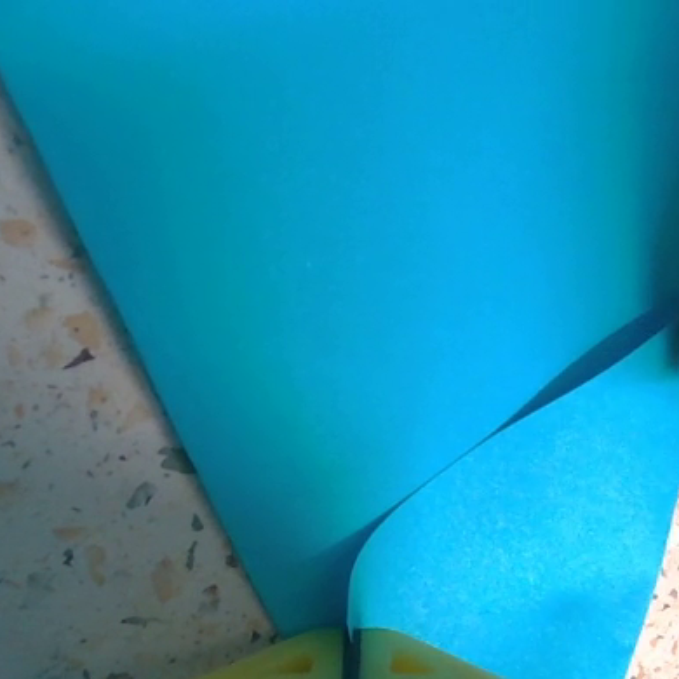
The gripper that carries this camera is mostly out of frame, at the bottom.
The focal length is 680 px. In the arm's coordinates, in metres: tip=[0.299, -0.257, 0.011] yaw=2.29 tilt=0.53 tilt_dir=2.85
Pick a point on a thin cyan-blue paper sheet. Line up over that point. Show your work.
Thin cyan-blue paper sheet: pixel (364, 216)
Where the gripper would land: (345, 658)
Error right in the picture ≈ 0.002 m
Error up in the picture ≈ 0.059 m
Picture right, in the arm's axes = (cos(yaw), sin(yaw)) = (cos(2.29), sin(2.29)) = (-0.659, 0.752)
Picture up, in the arm's axes = (-sin(yaw), cos(yaw)) = (-0.752, -0.659)
Move = error right × picture right + error up × picture up = 0.002 × (-0.659, 0.752) + 0.059 × (-0.752, -0.659) = (-0.046, -0.037) m
Goal = tip + move = (0.299, -0.257) + (-0.046, -0.037) = (0.253, -0.294) m
Distance to move = √((-0.046)² + (-0.037)²) = 0.059 m
Lined up before moving (within 0.02 m)? 0.059 ≥ 0.02, so no
